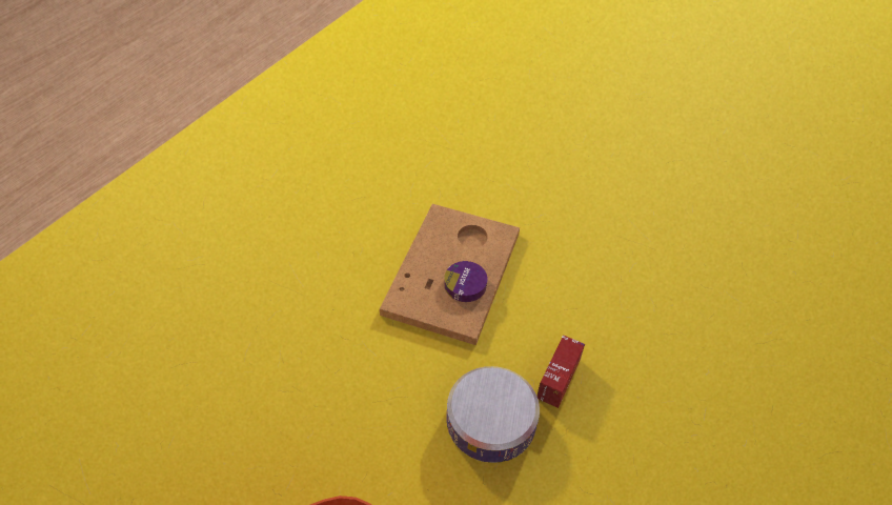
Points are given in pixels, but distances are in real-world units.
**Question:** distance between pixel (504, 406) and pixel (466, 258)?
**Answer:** 19 centimeters.

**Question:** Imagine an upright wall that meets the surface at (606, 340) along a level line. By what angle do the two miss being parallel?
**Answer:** 90 degrees.

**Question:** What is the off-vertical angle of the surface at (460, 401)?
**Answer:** 90 degrees.

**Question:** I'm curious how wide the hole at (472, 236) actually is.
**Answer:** 3 centimeters.

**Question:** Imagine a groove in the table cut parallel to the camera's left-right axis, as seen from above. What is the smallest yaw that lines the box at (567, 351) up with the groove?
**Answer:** 63 degrees.

